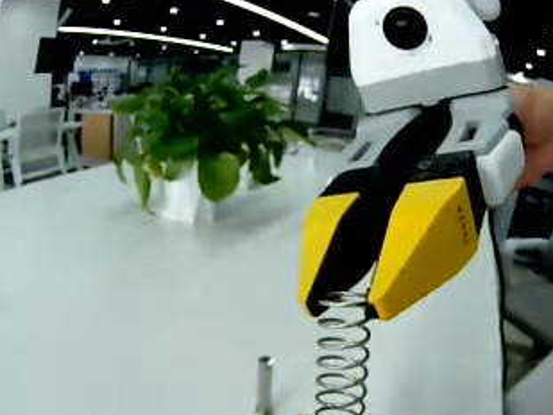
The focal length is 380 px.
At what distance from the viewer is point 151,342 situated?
1.203 ft

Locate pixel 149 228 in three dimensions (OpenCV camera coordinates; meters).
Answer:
(-0.237, 0.033, 0.679)

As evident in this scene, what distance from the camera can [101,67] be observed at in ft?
19.087

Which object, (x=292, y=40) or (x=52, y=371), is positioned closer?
(x=52, y=371)

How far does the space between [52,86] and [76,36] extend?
1.237m

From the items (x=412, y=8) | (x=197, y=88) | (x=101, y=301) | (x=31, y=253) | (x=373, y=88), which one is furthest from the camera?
(x=197, y=88)

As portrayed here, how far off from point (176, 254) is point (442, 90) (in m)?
0.489

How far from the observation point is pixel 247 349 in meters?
0.371

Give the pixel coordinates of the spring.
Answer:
(340, 367)

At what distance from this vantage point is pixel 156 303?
0.442 m

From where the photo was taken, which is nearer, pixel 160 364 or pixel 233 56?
pixel 160 364

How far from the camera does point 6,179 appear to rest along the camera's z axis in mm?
2405

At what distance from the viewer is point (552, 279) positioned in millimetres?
1283

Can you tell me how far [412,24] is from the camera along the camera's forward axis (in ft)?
0.529

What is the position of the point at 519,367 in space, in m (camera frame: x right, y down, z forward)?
(0.962, 0.621, 1.183)

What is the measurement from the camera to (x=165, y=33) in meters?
6.086

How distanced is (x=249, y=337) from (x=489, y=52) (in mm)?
351

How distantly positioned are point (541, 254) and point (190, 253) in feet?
4.661
